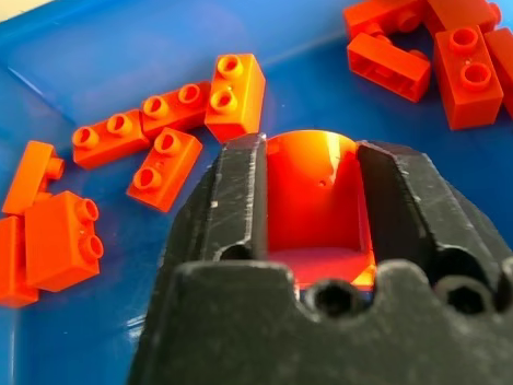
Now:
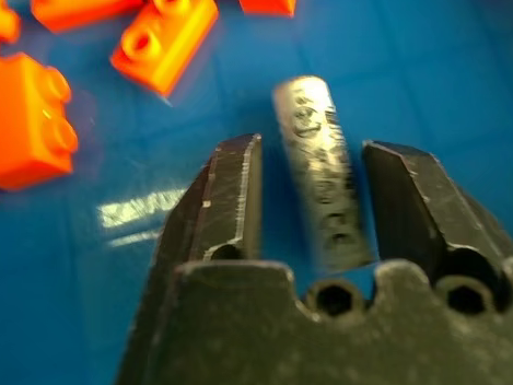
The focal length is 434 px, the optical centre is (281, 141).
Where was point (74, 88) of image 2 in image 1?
[102, 211]
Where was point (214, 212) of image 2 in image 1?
on the gripper
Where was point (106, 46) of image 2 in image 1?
[123, 180]
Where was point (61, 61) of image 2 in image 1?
[93, 193]
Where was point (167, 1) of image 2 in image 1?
[164, 145]
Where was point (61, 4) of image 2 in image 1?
[93, 152]
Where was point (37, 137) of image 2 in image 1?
[75, 249]
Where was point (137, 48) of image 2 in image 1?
[143, 180]
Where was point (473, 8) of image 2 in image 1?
[387, 126]
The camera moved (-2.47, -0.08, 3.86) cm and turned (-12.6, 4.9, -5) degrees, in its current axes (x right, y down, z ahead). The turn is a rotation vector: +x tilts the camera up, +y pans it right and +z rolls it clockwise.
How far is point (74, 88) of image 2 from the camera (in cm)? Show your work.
Match in image 1: (102, 211)
Lens distortion: small
Corrected for the turn = (102, 211) rotated by (12.6, -4.9, 5) degrees = (57, 98)
Shift in x = 57 - 74 = -17 px
Pixels from centre = 57 - 281 = -224 px
Depth = (focal length · move right - pixels from centre · move ahead) / shift = (434 · (-2.47) - (-224) · 3.86) / (-17) = (-1071.98 - (-864.64)) / (-17) = -207.34 / (-17) = 12.2 cm
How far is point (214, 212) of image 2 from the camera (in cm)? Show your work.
Match in image 1: it moves with the camera, so can't triangulate
Estimated depth ≈ 7.1 cm
